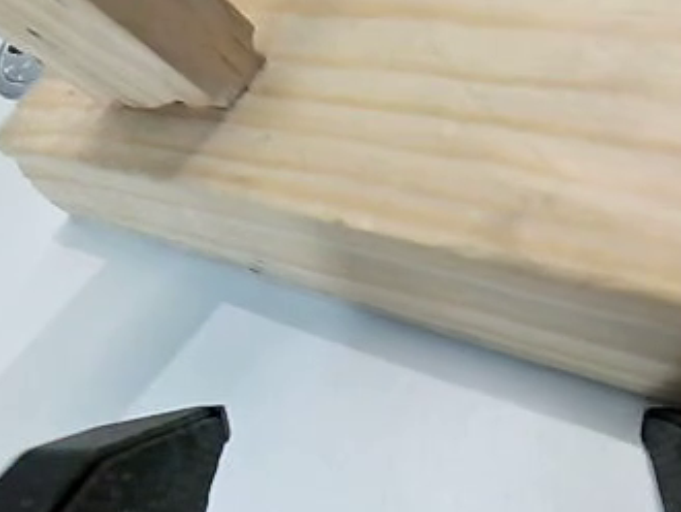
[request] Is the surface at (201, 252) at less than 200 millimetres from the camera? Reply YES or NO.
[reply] YES.
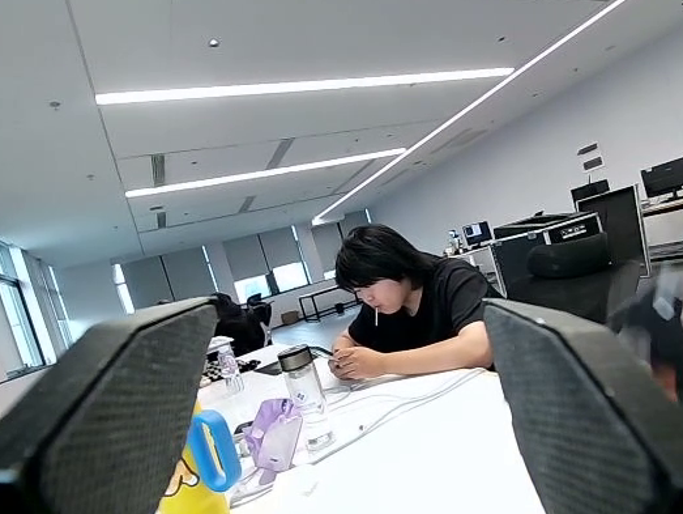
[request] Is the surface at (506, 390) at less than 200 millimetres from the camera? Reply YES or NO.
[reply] YES.
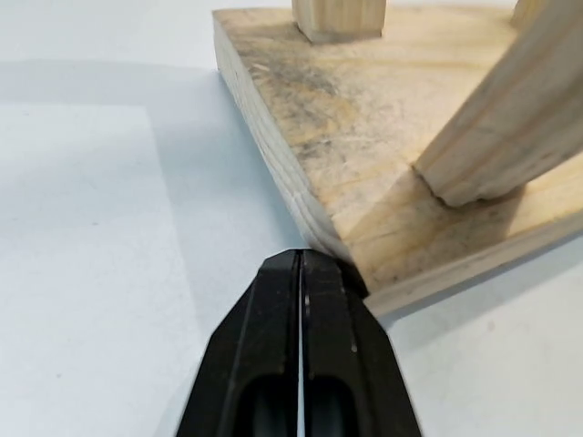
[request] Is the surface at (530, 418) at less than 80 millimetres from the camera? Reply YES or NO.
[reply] NO.
